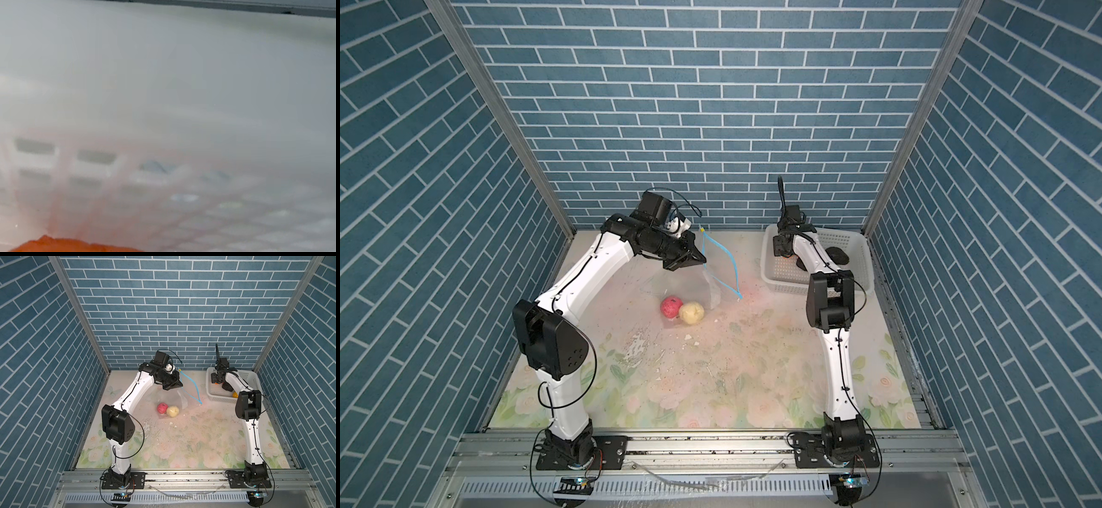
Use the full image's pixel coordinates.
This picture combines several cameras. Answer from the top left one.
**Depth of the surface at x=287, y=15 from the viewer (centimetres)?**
Approx. 21 centimetres.

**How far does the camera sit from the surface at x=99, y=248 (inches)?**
Approx. 3 inches.

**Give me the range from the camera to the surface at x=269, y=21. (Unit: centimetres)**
Approx. 21 centimetres.

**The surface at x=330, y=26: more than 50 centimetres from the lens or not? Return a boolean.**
False

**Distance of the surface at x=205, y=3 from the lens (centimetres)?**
Approx. 20 centimetres.

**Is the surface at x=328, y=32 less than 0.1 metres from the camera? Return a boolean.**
False

